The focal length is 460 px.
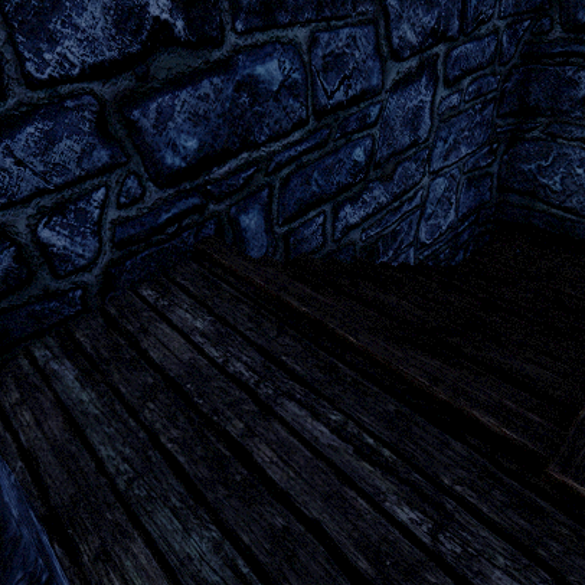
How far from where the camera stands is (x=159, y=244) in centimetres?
259

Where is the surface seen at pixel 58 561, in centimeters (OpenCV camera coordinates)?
(-58, 65, 117)

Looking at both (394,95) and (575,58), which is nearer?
(394,95)

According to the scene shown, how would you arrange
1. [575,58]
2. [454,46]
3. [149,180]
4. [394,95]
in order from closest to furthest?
[149,180]
[394,95]
[454,46]
[575,58]

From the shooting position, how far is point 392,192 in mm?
4249

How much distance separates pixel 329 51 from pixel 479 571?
2.79 meters

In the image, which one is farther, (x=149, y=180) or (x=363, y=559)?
(x=149, y=180)

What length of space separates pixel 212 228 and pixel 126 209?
2.08 ft

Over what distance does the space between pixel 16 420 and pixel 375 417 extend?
136 centimetres

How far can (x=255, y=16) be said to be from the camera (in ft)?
7.85

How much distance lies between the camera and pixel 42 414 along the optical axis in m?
1.77

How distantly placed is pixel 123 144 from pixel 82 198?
0.33 meters

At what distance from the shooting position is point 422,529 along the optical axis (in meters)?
1.48

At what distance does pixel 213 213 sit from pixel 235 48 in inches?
38.1

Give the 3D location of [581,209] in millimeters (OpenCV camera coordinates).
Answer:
(3202, -980, 5533)

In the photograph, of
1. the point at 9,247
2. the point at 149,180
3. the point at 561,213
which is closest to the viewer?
the point at 9,247

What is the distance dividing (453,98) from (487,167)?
4.89 ft

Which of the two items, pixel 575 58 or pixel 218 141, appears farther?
pixel 575 58

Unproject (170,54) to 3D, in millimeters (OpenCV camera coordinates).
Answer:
(-613, -1199, 2128)

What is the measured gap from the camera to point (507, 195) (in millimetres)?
5906

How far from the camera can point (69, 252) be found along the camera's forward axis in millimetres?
2206

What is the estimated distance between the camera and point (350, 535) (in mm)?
1460

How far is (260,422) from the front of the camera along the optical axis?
5.71 feet
